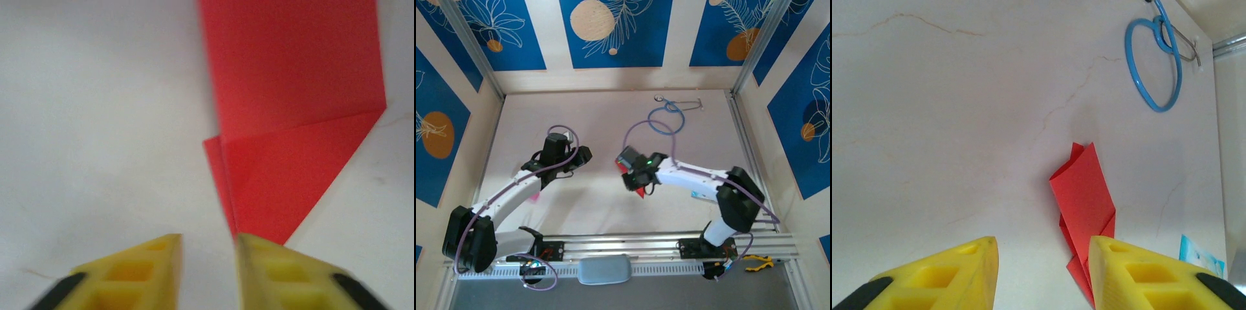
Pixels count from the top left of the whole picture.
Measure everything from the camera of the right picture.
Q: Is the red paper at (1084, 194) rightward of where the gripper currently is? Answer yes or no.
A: yes
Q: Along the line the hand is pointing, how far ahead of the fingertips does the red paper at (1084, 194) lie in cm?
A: 17.7 cm
